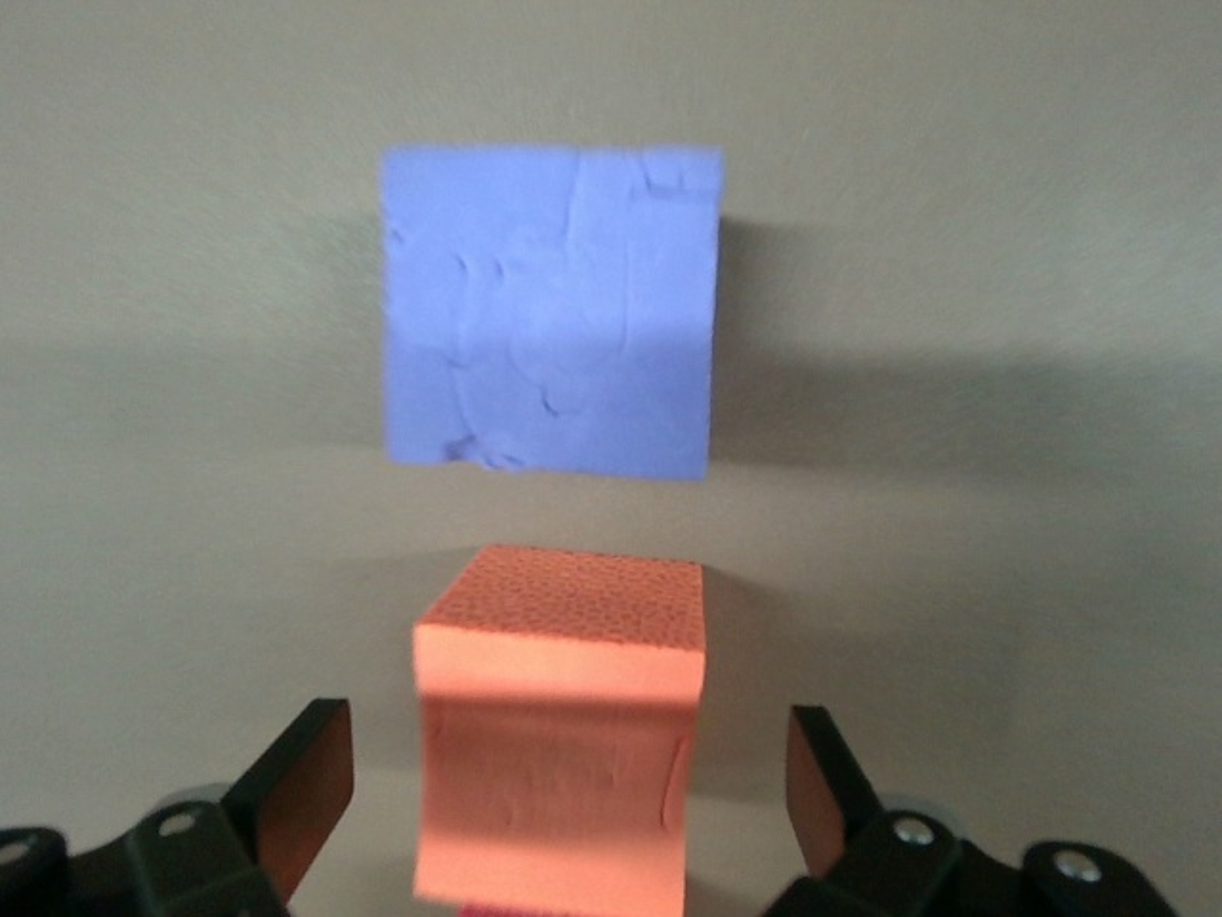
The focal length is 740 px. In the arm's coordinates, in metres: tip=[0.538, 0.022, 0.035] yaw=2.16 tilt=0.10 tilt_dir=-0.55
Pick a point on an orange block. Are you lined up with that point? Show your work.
Orange block: at (558, 747)
Spot straight below the gripper: (570, 746)
Offset right in the picture ≈ -0.001 m
Offset up in the picture ≈ 0.006 m
Picture right, in the arm's axes = (cos(yaw), sin(yaw)) = (cos(2.16), sin(2.16)) = (-0.556, 0.831)
Picture up, in the arm's axes = (-sin(yaw), cos(yaw)) = (-0.831, -0.556)
Move = offset right × picture right + offset up × picture up = -0.001 × (-0.556, 0.831) + 0.006 × (-0.831, -0.556) = (-0.004, -0.004) m
New position = tip + move = (0.538, 0.022) + (-0.004, -0.004) = (0.534, 0.018) m
Length of the move = √((-0.004)² + (-0.004)²) = 0.006 m
Lined up (within 0.02 m)? 0.006 < 0.02, so yes
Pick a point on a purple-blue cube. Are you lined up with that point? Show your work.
Purple-blue cube: at (550, 308)
Spot straight below the gripper: (570, 746)
Offset right in the picture ≈ 0.001 m
Offset up in the picture ≈ 0.094 m
Picture right, in the arm's axes = (cos(yaw), sin(yaw)) = (cos(2.16), sin(2.16)) = (-0.556, 0.831)
Picture up, in the arm's axes = (-sin(yaw), cos(yaw)) = (-0.831, -0.556)
Move = offset right × picture right + offset up × picture up = 0.001 × (-0.556, 0.831) + 0.094 × (-0.831, -0.556) = (-0.079, -0.051) m
New position = tip + move = (0.538, 0.022) + (-0.079, -0.051) = (0.459, -0.029) m
Length of the move = √((-0.079)² + (-0.051)²) = 0.094 m
Lined up (within 0.02 m)? 0.094 ≥ 0.02, so no
